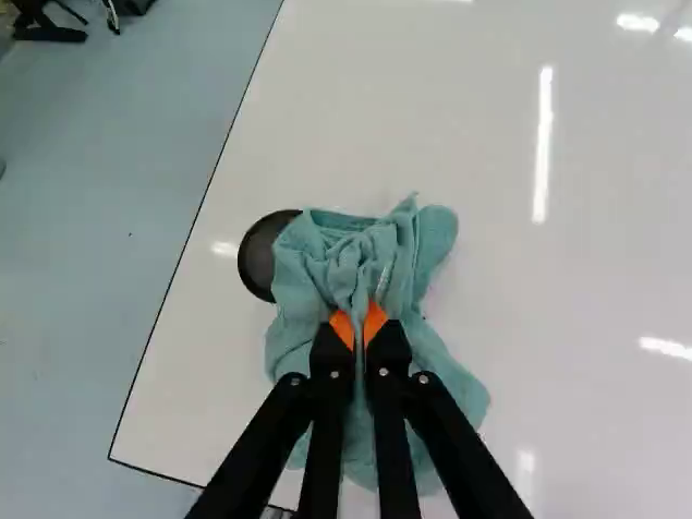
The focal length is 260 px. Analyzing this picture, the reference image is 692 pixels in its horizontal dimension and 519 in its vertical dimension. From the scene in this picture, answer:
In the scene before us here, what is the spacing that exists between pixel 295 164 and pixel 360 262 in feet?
0.481

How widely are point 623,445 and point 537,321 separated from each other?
0.346ft

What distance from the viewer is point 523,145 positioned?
25.5 cm

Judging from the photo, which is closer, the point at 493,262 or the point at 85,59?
the point at 493,262

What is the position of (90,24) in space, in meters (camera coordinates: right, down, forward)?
(-1.570, -1.447, 1.609)

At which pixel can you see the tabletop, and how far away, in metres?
(565, 325), 0.201 metres

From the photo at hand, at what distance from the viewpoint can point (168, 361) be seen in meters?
0.217

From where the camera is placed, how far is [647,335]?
7.64 inches

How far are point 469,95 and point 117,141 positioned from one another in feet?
5.426

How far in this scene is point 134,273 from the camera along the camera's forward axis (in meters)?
1.086

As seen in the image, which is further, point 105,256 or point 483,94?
point 105,256

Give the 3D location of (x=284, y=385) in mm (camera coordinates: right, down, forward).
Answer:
(-28, 59, 120)

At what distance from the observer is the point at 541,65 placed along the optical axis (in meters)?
0.284

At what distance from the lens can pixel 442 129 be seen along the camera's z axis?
0.266 metres

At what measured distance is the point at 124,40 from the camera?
1528 mm

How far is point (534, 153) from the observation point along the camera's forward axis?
0.824 ft

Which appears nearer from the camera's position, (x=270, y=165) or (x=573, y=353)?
(x=573, y=353)

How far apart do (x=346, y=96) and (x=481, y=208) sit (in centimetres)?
18.6
